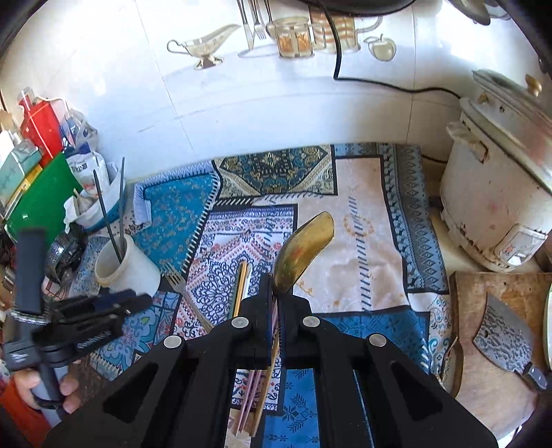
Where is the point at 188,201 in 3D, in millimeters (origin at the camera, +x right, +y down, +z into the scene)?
(-183, -59, 452)

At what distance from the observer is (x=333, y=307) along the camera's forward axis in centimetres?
25.9

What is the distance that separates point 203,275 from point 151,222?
211mm

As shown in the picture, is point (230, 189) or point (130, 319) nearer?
point (130, 319)

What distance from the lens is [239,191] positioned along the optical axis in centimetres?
44.1

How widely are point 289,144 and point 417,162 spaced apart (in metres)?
0.252

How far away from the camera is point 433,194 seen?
0.301 meters

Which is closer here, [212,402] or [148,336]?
[212,402]

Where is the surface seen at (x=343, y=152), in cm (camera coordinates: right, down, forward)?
(13.9, -14.4, 37.1)

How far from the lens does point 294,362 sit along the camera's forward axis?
0.219 ft

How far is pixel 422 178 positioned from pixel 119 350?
61.7cm

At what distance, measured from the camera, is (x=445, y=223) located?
291 millimetres

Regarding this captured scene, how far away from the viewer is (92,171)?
352 mm

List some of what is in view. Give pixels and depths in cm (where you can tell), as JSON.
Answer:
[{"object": "cleaver", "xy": [503, 338]}, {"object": "gold spoon", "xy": [304, 248], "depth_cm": 10.5}, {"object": "cup", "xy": [124, 269], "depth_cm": 25.0}, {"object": "green board", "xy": [37, 200]}, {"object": "white rice cooker", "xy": [500, 192]}, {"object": "wooden board", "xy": [483, 379]}]

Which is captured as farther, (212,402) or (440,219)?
(440,219)

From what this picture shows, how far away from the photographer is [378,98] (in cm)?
27.9

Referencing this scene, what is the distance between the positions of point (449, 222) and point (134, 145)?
2.231 feet

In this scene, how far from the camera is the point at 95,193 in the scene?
0.382m
